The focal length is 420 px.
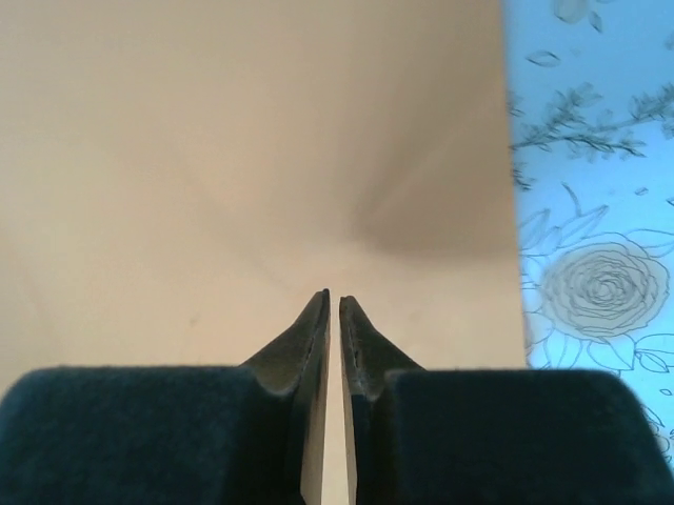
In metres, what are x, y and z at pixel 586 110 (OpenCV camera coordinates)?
(0.075, -0.043, 0.125)

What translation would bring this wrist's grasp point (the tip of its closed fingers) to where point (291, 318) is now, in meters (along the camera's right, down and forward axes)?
(-0.021, 0.013, 0.046)

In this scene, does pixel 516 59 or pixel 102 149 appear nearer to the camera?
pixel 516 59

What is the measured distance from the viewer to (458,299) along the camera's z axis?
16.4 cm

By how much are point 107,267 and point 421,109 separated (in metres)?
0.18

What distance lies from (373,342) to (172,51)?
0.451 feet

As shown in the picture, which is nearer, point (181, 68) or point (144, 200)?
point (181, 68)

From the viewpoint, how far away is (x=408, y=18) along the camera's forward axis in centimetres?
13.0

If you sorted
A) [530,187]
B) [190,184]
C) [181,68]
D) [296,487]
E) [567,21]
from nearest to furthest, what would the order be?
1. [296,487]
2. [567,21]
3. [530,187]
4. [181,68]
5. [190,184]

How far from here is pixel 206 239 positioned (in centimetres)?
19.2

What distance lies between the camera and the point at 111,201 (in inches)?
7.90

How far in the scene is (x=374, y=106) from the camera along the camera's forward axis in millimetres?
144

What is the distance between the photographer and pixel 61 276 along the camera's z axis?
236mm

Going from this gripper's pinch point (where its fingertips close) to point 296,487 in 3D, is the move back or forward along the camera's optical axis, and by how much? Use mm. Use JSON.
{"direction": "back", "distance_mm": 81}

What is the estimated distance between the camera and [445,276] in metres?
0.16

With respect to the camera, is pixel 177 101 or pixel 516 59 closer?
pixel 516 59

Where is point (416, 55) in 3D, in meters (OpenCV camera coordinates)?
(0.025, -0.063, 0.133)

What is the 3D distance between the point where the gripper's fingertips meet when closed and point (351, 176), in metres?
0.05

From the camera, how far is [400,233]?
0.525 feet

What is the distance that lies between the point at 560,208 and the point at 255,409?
0.433 ft

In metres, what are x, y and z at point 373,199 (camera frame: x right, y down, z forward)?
(0.013, -0.020, 0.158)

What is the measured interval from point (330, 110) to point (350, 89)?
1.1cm

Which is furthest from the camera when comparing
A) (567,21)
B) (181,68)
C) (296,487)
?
(181,68)

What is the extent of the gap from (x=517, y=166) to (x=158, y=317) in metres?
0.19

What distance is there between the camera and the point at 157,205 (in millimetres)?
193

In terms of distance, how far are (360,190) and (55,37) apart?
145mm

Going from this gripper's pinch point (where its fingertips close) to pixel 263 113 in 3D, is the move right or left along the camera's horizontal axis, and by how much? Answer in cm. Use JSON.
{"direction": "left", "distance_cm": 2.7}
